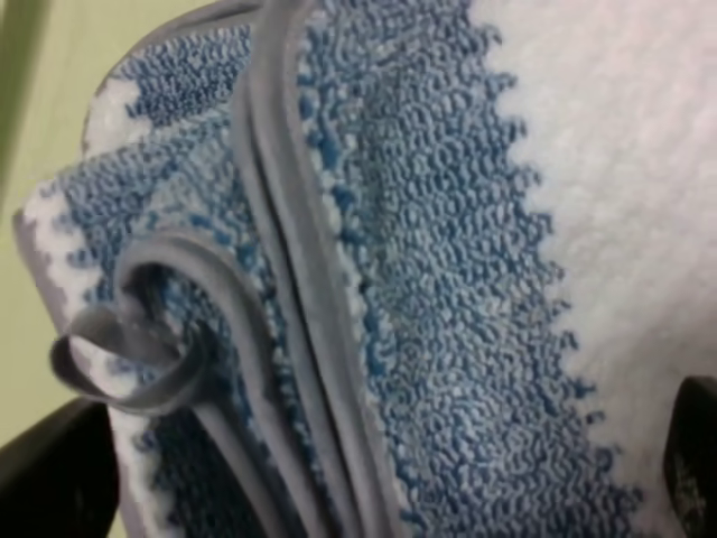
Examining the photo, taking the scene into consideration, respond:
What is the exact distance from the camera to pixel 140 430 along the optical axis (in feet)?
0.34

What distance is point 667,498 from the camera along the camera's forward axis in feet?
0.33

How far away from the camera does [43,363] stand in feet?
0.63

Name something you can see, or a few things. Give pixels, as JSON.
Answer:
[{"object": "towel", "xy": [448, 281]}]

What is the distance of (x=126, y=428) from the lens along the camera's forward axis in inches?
4.11

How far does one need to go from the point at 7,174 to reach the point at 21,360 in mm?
52

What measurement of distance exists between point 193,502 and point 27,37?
141 millimetres

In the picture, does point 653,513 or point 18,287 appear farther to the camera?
point 18,287

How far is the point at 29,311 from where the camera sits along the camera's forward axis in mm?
190

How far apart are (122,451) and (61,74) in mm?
127

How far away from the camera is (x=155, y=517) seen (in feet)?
0.34

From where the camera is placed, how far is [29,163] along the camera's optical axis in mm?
189

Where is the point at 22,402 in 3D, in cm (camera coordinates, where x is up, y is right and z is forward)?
(-3.6, -9.6, 19.2)

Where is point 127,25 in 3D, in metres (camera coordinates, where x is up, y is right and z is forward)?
(0.066, -0.063, 0.183)

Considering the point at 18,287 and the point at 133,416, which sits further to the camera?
the point at 18,287

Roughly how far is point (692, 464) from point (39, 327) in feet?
0.55

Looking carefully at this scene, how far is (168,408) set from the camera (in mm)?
112
